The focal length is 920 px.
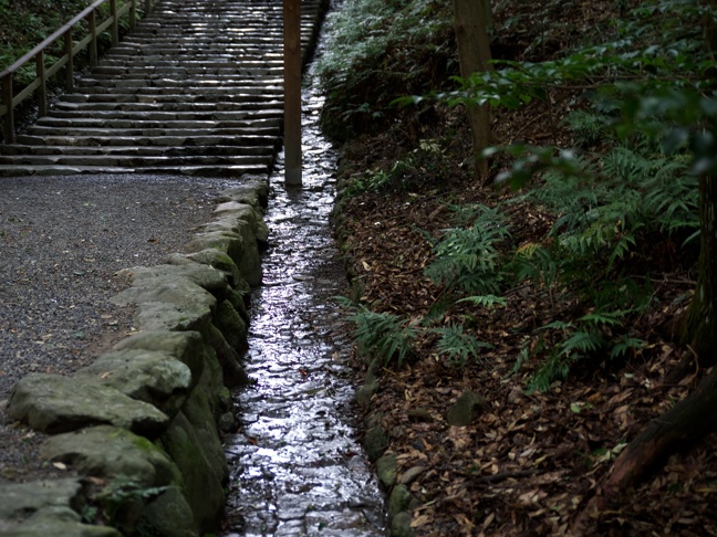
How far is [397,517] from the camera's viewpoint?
482 centimetres

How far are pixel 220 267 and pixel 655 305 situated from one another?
3.65m

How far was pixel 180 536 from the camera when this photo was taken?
13.4 ft

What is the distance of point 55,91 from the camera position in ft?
47.9

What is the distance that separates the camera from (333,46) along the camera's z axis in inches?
631

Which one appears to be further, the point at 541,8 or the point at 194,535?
the point at 541,8

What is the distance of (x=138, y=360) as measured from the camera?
4928 mm

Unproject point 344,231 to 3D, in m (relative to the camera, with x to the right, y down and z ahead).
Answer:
(-0.15, -0.39, 9.68)

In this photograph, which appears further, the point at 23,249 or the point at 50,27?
the point at 50,27

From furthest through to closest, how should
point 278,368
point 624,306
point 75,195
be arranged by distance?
1. point 75,195
2. point 278,368
3. point 624,306

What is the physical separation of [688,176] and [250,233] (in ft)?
15.9

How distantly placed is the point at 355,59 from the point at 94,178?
445 centimetres

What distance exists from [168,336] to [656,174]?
10.7 ft

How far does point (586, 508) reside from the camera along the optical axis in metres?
4.16

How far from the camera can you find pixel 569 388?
5.18 m

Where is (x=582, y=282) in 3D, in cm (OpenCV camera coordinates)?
(139, 9, 581)

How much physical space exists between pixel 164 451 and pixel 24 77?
11.1m

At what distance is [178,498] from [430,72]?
28.1ft

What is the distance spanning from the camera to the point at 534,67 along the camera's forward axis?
147 inches

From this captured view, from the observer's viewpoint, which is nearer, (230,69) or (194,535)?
(194,535)

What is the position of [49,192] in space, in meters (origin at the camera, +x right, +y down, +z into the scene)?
(-3.54, -0.87, 10.29)

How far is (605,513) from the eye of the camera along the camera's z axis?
4.07 meters

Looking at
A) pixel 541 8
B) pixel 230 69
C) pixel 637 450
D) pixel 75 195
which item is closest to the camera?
pixel 637 450
